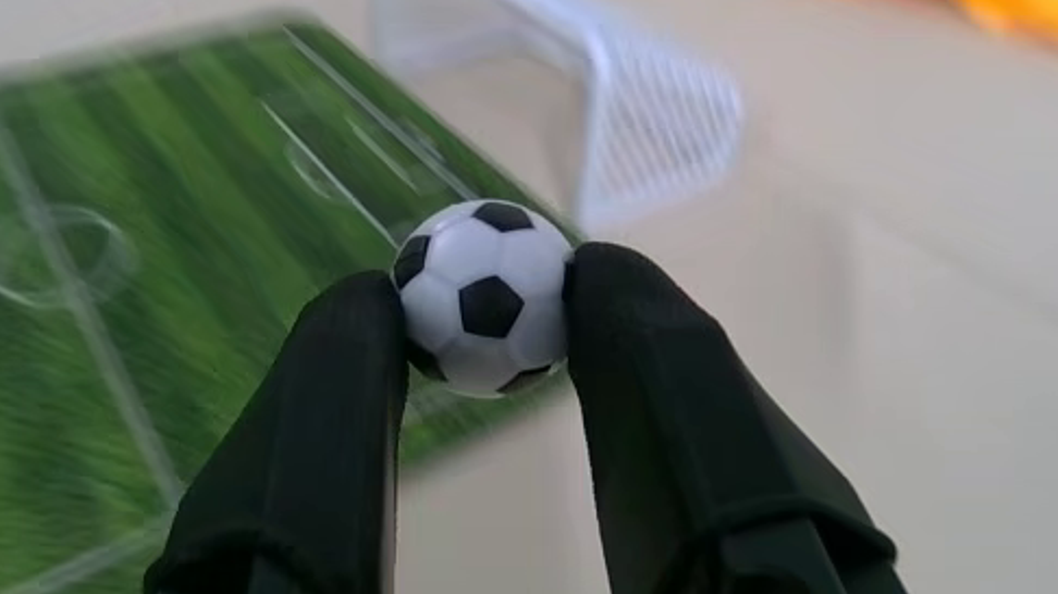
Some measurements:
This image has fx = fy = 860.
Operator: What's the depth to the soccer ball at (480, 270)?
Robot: Along the camera's viewing axis, the soccer ball at (480, 270) is 9.1 cm out.
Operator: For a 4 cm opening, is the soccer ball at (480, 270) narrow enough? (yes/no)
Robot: yes
